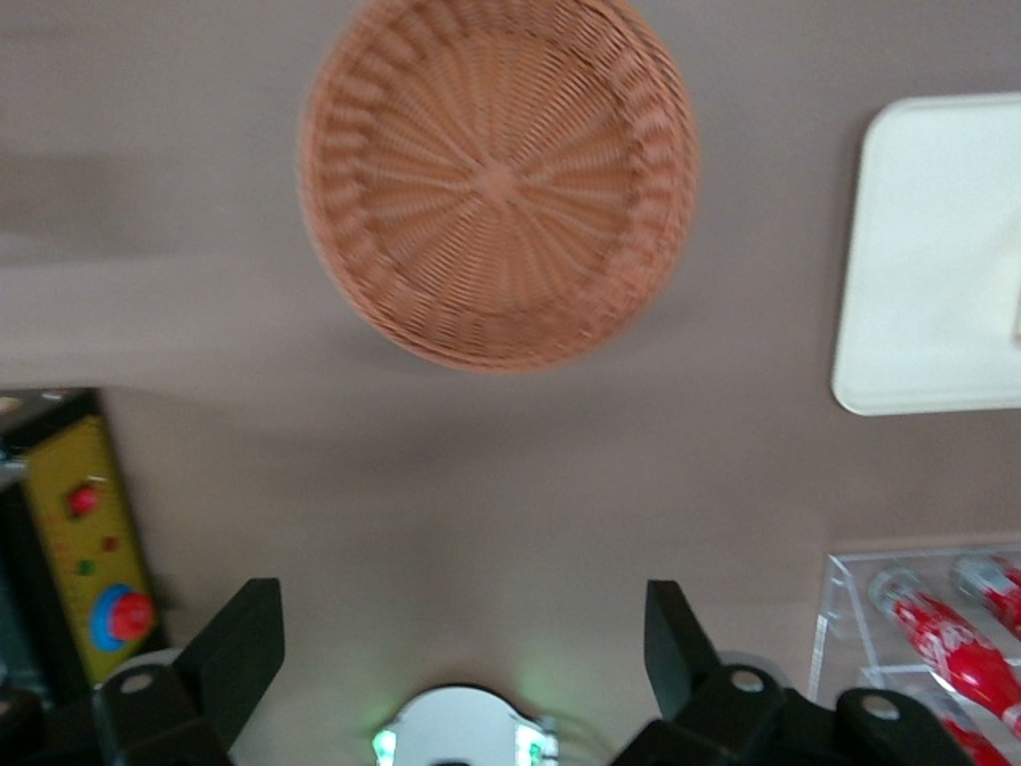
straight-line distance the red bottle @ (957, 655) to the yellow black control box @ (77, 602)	29.6 inches.
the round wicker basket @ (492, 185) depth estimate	19.8 inches.
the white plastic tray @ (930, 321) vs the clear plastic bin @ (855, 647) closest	The white plastic tray.
